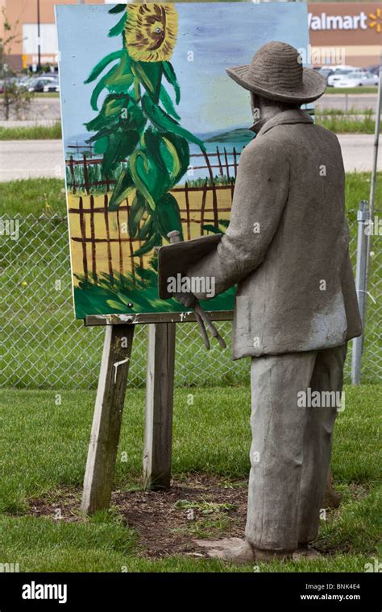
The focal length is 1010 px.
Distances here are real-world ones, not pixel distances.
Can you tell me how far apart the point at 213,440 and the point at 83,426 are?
0.97 metres

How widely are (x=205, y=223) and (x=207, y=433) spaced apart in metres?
1.92

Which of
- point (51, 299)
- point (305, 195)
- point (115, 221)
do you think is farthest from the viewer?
point (51, 299)

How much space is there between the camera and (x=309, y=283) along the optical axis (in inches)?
173

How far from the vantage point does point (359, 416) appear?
23.3 feet

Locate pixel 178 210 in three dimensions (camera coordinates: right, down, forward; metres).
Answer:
(-0.07, -0.50, 5.32)

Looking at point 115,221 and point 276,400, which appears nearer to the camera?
point 276,400

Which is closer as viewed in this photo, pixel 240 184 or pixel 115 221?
pixel 240 184

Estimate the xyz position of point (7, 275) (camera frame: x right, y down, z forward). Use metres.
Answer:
(-1.82, -0.30, 10.04)

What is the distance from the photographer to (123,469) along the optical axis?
245 inches

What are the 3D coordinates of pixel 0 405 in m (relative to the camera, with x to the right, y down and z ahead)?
(-1.42, 0.74, 7.54)

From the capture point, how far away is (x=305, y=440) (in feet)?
15.7

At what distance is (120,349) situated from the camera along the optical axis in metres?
5.26

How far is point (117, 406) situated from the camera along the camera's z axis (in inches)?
209

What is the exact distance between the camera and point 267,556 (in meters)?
4.55

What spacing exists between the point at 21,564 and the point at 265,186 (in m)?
2.00

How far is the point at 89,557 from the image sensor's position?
15.3 ft

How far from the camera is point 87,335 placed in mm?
9250

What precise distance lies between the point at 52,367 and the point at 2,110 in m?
10.1

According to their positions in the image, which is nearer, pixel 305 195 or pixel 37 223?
pixel 305 195

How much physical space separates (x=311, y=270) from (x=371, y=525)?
156 cm

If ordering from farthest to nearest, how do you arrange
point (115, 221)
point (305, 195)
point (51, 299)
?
point (51, 299) → point (115, 221) → point (305, 195)

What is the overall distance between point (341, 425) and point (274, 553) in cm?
248
